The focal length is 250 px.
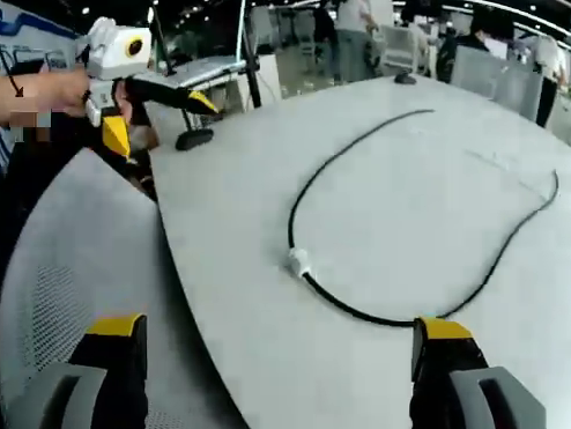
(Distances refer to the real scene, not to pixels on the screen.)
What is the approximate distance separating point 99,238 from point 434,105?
77.1 cm

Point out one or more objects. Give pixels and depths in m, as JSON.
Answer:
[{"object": "gland", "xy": [297, 260], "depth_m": 0.241}]

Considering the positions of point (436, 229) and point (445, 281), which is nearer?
point (445, 281)

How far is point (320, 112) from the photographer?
545mm

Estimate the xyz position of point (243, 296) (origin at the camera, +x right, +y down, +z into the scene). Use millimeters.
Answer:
(-41, 82, 231)

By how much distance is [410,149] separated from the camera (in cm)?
37.9

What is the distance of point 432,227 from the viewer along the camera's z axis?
0.836 ft

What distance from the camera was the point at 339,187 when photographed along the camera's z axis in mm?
331

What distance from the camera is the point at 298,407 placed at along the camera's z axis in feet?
0.48

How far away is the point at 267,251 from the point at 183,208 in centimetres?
16.5

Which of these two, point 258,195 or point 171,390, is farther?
point 258,195

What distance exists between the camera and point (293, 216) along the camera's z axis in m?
0.29

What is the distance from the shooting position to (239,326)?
0.21m

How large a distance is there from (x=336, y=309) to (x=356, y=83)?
2.461ft

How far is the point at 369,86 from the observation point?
67.9 centimetres

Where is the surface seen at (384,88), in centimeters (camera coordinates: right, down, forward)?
(31.7, -39.0, 65.2)

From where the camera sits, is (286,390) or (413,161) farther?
(413,161)

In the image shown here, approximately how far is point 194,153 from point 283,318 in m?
0.40
